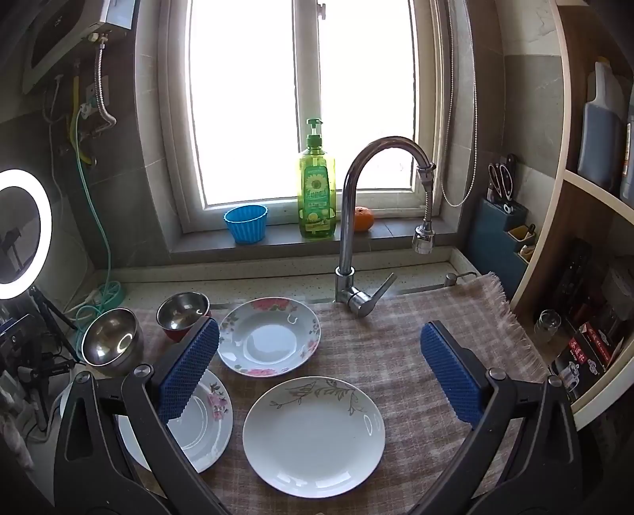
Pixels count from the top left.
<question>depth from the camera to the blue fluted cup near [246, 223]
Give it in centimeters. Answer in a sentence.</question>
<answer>That's 55.2 centimeters.</answer>
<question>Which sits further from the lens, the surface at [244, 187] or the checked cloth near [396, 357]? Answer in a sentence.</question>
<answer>I'd go with the surface at [244, 187].</answer>
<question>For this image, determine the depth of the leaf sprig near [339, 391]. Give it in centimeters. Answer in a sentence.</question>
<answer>The camera is 30.8 centimeters from the leaf sprig near [339, 391].</answer>
